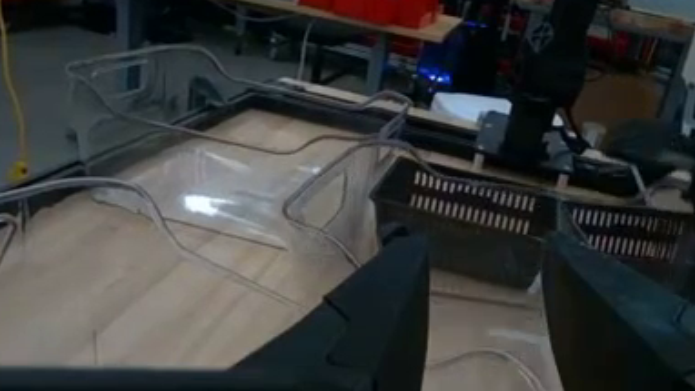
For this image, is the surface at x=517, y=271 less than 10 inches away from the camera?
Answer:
No
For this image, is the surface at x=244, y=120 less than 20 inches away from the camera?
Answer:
No
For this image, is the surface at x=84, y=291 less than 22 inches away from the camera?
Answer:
Yes
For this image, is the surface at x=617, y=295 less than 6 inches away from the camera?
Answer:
Yes
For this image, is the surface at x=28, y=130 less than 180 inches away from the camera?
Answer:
Yes
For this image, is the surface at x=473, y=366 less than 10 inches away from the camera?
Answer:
No
